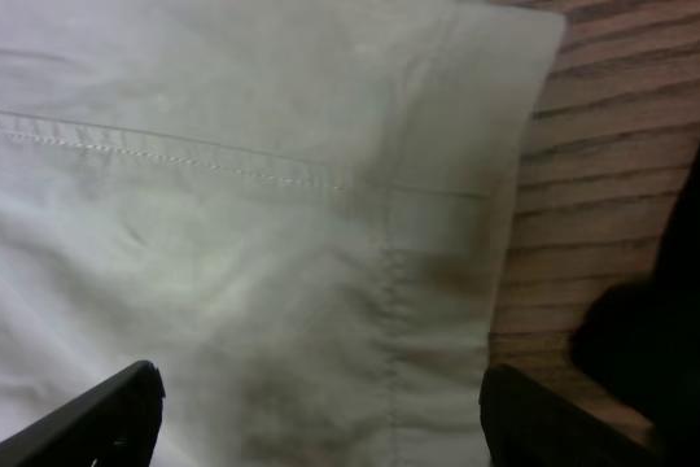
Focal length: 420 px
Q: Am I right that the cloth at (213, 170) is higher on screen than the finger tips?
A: Yes.
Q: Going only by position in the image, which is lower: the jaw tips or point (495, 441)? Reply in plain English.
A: In the image, point (495, 441) appears lower than the jaw tips.
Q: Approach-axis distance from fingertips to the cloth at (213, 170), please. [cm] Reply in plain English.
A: Moving straight along its axis, the tool tip reaches the level of the cloth at (213, 170) after 7.4 centimetres.
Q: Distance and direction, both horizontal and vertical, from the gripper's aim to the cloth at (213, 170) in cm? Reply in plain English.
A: To aim the arm at the cloth at (213, 170), jog it 3.9 centimetres left and 2.8 centimetres up.
